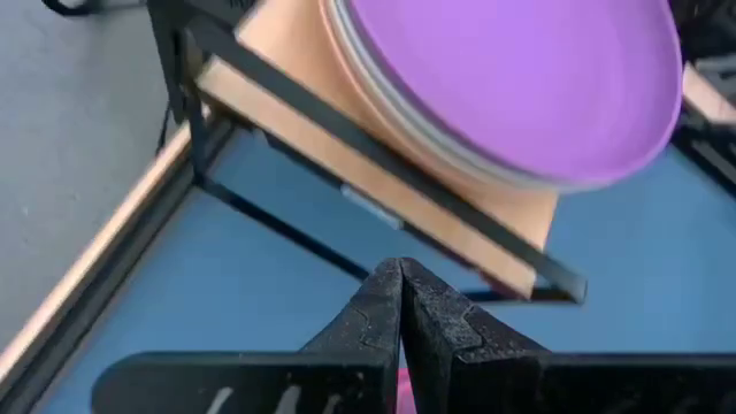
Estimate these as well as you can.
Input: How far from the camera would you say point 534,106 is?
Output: 19.1cm
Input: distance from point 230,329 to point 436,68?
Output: 22.1cm
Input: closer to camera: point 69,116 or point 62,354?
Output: point 62,354
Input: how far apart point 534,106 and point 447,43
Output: 5.6cm
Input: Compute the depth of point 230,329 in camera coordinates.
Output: 26.6cm
